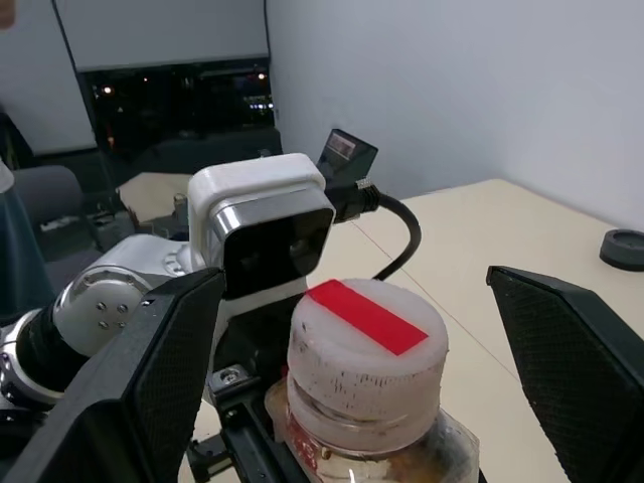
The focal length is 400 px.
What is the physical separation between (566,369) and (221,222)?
0.091 m

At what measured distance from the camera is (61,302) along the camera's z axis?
0.207 m

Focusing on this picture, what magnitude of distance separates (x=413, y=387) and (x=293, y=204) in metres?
0.066

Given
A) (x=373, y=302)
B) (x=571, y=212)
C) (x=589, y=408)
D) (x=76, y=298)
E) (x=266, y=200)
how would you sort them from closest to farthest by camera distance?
(x=589, y=408), (x=373, y=302), (x=266, y=200), (x=76, y=298), (x=571, y=212)

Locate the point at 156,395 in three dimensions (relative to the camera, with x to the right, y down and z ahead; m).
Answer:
(-0.027, 0.025, 0.065)

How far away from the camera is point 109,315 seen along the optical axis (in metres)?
0.199

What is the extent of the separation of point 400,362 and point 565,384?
30 millimetres

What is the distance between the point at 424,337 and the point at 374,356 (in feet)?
0.046

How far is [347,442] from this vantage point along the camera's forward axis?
0.086 meters

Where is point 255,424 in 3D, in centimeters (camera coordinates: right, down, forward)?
(-2.0, 5.7, 12.2)

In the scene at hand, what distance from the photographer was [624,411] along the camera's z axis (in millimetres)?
61

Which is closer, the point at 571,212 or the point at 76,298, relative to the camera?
the point at 76,298

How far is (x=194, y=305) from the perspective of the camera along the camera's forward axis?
82 mm

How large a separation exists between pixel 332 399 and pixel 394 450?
0.019 meters

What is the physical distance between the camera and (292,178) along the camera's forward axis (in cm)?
12.9

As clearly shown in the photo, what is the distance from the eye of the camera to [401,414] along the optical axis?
0.272 ft

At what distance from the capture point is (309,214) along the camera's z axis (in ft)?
0.415

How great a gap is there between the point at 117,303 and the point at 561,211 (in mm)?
679

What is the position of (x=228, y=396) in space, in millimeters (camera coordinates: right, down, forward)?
(-30, 52, 132)

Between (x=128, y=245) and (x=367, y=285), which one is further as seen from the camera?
(x=128, y=245)

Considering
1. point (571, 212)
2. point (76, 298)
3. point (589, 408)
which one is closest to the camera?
point (589, 408)

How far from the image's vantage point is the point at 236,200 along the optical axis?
12.1 centimetres

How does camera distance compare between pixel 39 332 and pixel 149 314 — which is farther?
pixel 39 332
